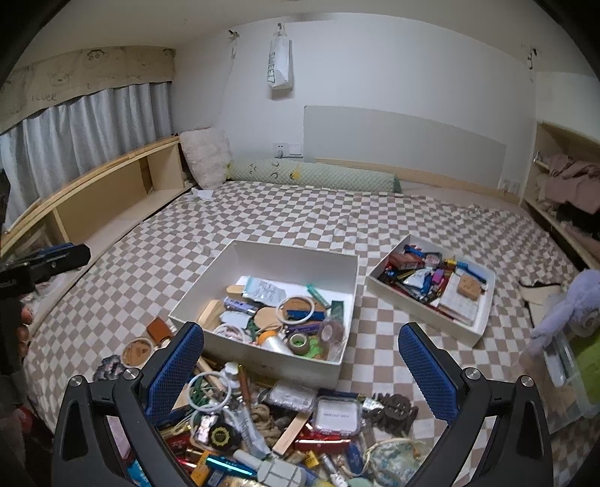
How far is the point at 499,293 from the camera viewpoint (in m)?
0.467

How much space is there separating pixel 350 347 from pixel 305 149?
1.001m

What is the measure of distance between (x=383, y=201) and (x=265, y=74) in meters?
0.865

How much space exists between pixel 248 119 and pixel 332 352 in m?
1.176

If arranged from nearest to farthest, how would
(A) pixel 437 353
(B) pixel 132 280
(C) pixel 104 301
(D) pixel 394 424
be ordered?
(A) pixel 437 353, (D) pixel 394 424, (C) pixel 104 301, (B) pixel 132 280

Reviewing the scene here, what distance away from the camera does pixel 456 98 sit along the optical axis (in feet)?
2.423

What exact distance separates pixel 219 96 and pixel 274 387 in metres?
1.336

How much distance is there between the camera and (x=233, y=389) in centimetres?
31.7

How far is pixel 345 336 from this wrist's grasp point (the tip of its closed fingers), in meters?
0.252

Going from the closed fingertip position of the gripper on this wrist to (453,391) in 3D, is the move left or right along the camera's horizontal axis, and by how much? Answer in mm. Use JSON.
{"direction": "right", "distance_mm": 50}

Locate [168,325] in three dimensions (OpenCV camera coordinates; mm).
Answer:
(-301, 152, 447)

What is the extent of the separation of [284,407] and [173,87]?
5.274 ft

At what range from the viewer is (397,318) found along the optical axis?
0.460 meters

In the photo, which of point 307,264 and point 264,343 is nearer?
point 264,343

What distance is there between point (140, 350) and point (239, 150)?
1.122m

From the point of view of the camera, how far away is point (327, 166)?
3.433 feet

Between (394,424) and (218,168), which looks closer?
(394,424)

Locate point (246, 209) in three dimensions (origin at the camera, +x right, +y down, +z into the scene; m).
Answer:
(-0.216, -0.191, 0.881)

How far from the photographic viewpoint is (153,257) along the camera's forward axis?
632 millimetres

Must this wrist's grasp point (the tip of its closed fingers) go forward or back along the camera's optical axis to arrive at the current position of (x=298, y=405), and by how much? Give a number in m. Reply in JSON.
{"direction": "forward", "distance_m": 0.152}

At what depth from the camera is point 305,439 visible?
25.8 cm

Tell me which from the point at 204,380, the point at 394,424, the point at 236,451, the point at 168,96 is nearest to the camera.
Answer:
the point at 236,451

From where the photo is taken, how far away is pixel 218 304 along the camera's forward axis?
1.502ft

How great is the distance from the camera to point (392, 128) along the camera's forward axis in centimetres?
93.2

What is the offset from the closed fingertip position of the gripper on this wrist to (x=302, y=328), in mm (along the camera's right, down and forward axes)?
(-1, 94, 292)

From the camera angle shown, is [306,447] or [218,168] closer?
[306,447]

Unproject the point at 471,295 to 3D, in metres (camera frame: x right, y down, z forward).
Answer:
(0.403, 0.089, 0.441)
